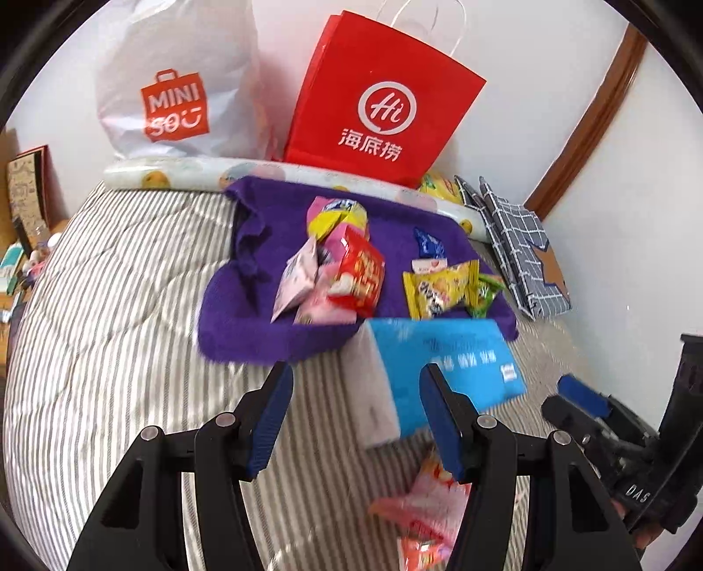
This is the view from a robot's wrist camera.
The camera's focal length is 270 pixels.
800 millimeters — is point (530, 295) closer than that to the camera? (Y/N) Y
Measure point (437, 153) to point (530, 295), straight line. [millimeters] Estimated: 282 millimeters.
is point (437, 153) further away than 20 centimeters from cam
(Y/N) Y
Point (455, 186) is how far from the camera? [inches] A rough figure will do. Point (455, 186) sits about 21 inches away.
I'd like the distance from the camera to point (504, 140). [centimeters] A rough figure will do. I'd say 50 centimeters.
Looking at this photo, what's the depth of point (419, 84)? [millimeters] 278 millimeters or so.
